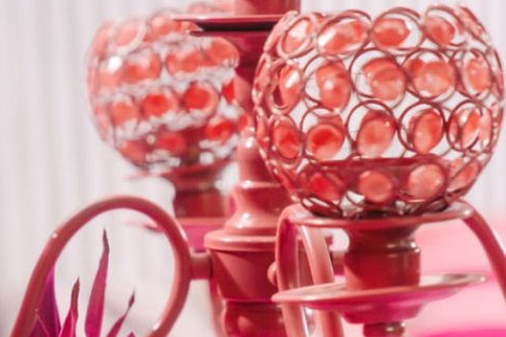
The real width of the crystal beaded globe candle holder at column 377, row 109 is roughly 9.5 centimeters.
